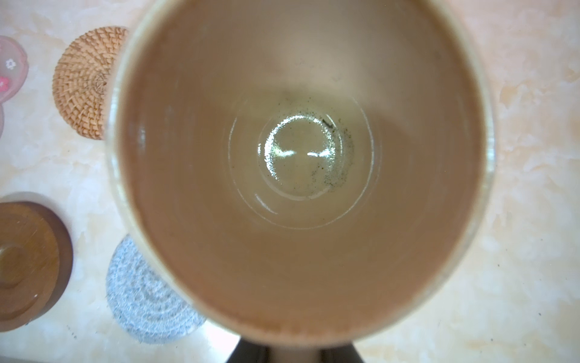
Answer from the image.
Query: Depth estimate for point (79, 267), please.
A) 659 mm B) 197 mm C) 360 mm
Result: B
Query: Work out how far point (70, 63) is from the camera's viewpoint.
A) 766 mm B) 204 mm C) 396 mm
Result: B
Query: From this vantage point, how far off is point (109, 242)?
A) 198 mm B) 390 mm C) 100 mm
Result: A
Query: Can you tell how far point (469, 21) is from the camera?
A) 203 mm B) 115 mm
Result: A
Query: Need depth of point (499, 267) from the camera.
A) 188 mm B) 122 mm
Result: A
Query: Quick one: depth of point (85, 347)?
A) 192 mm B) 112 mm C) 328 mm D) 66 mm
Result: A
